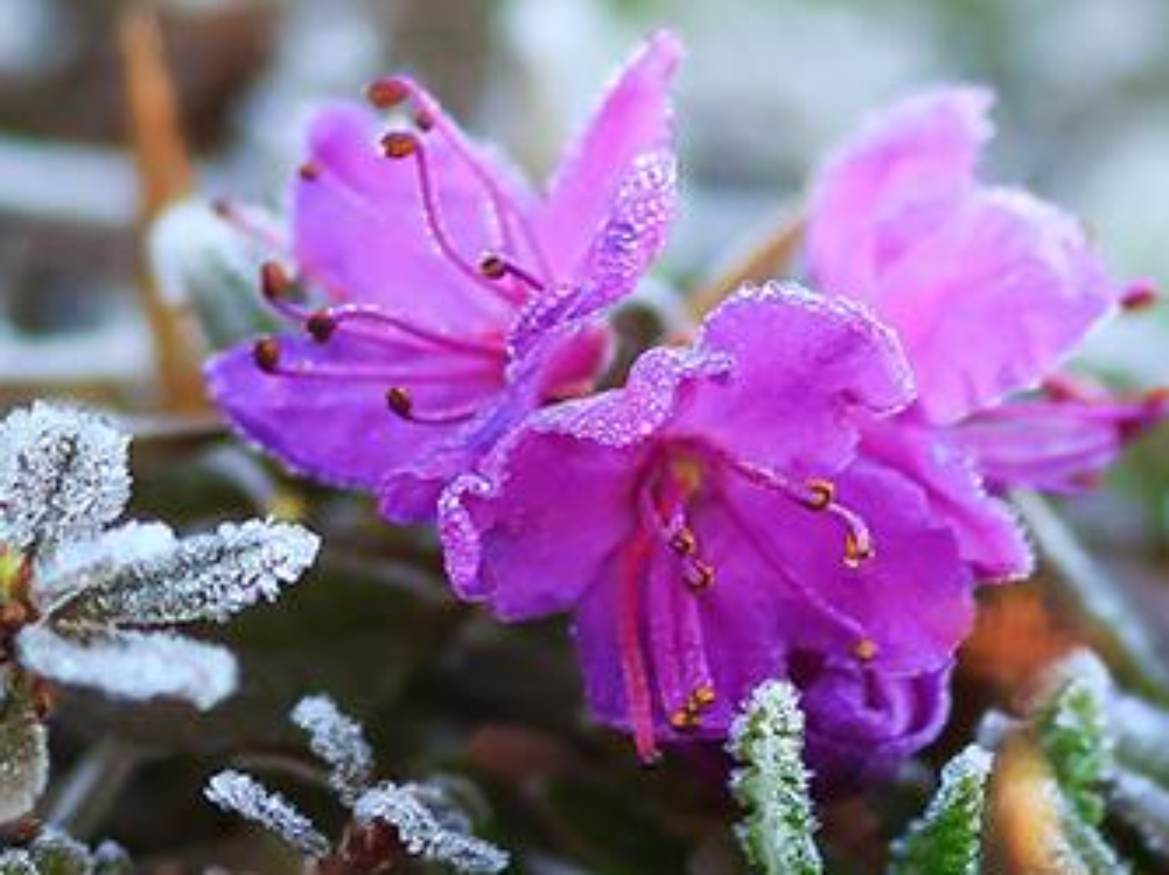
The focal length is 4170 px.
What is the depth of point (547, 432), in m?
0.139
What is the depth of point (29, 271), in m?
0.190
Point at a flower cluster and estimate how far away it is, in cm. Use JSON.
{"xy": [701, 428], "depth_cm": 14.3}
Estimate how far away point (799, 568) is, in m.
0.144
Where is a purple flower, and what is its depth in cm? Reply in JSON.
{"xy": [729, 530], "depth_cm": 14.4}
